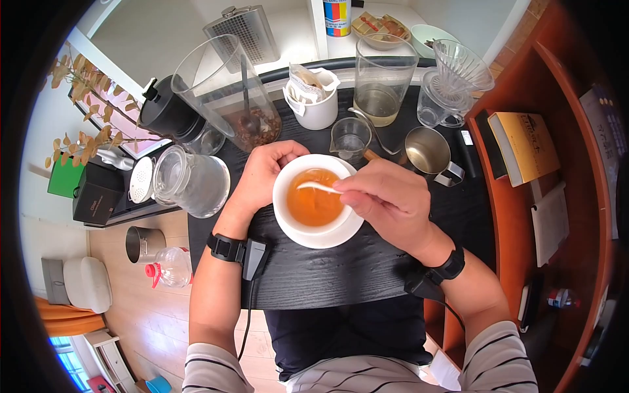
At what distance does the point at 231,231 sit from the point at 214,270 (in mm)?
68

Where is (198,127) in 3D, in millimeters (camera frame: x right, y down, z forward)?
(-216, -128, 272)

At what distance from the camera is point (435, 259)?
0.751ft

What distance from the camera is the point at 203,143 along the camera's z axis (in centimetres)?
35.6

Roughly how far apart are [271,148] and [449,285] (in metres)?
0.33

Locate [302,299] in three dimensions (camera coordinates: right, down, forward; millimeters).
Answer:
(-40, 157, 301)

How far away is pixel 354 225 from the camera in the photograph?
29.1 centimetres

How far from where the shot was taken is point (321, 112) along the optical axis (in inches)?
11.83

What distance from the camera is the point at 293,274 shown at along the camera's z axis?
0.31 m

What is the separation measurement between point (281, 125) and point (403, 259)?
319 mm

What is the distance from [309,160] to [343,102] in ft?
0.59

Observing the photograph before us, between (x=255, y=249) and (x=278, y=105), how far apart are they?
0.905 feet

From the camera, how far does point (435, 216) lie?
306 mm

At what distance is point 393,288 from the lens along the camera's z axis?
0.959ft

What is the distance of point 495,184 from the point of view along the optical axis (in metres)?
0.37

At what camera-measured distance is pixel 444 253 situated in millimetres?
226

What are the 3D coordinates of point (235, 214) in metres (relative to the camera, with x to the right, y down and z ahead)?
(-0.132, 0.017, 0.271)
